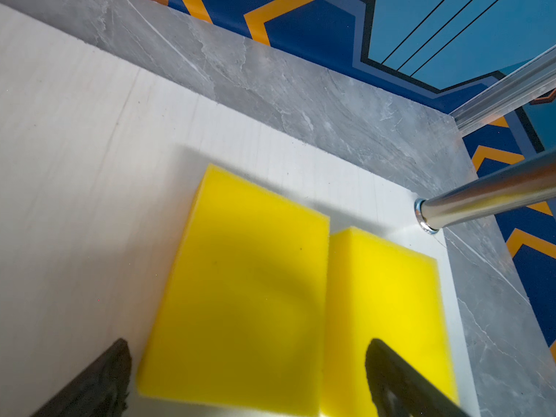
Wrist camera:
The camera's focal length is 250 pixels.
Input: What's the depth of the plain yellow sponge at (240, 295) in this frame?
Output: ~9.9 cm
Input: How much must you move, and which ways, to put your fingers on the corner post at (514, 185)?
Output: right by 17.9 cm, up by 3.1 cm and forward by 9.1 cm
Input: Looking at the wrist feed, should the fingers be moved up or down to point at the plain yellow sponge at (240, 295)?
Output: up
